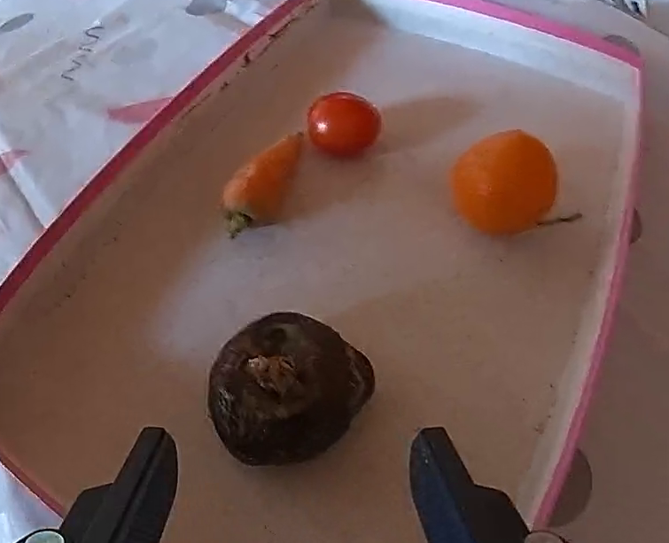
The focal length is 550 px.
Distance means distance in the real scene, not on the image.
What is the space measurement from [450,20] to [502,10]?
0.100ft

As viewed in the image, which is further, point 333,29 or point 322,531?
point 333,29

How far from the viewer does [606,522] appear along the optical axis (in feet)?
0.485

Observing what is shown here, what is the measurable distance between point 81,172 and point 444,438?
0.214 m

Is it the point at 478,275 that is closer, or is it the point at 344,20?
the point at 478,275

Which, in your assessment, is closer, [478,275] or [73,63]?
[478,275]

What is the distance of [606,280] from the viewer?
16.9cm

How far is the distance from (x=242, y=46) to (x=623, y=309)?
20.6 cm

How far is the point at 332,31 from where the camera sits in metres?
0.290

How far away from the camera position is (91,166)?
9.57 inches

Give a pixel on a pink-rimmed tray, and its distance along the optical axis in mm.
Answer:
[606, 314], 154 mm

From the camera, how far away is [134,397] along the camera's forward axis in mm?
174

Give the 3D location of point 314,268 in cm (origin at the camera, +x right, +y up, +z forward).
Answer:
(-0.7, 0.1, 20.1)

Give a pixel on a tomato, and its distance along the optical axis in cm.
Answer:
(345, 125), 21.7 cm

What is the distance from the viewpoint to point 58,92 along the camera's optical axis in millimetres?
287

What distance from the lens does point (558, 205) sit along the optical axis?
0.703 ft

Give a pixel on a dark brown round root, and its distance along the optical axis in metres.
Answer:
[291,389], 0.146 metres

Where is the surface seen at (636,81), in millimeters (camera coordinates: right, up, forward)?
(149, 94, 226)

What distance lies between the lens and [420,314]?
0.619ft

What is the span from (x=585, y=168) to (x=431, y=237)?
0.085 meters

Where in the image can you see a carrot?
(265,187)
